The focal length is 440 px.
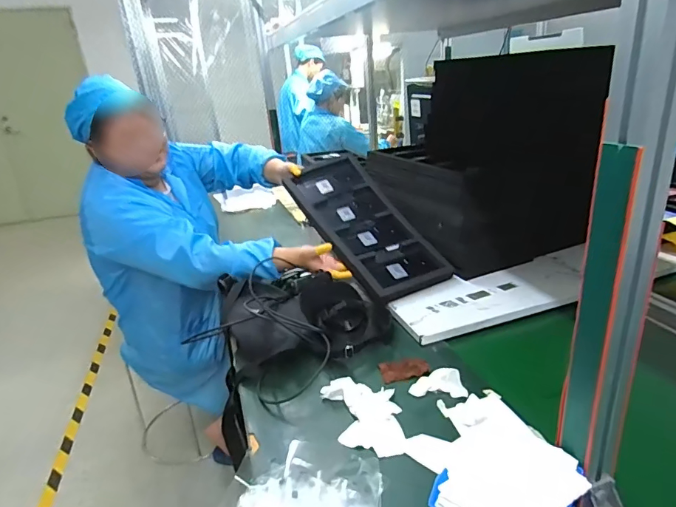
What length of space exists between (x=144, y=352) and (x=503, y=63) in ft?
4.460

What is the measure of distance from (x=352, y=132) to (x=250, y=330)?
6.589ft

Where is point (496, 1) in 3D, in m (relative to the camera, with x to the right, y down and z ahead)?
(0.799, -1.264, 2.173)

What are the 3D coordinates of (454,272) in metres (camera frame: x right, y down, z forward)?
(0.287, 0.046, 1.067)

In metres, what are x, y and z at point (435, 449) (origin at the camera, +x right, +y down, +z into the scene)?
(0.136, 0.273, 0.606)

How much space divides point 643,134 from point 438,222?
0.742 m

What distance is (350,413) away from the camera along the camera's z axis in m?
0.695

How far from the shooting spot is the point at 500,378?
0.811 metres

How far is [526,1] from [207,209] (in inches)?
73.11

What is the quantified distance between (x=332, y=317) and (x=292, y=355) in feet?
0.389

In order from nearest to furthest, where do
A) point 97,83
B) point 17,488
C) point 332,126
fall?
1. point 97,83
2. point 17,488
3. point 332,126

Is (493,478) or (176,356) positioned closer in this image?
(493,478)

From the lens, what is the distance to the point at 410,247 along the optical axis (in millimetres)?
1093

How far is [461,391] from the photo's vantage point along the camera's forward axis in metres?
0.695

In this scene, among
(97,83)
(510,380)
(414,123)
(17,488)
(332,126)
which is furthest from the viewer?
(332,126)

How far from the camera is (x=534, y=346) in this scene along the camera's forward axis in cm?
85.8

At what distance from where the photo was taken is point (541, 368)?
0.816 metres

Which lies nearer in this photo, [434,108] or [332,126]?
[434,108]

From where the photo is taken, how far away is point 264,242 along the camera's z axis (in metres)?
1.110

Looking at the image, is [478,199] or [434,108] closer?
[478,199]

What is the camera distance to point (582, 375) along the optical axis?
456 mm

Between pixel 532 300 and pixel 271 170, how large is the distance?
2.682ft

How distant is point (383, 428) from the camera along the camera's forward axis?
65.6cm
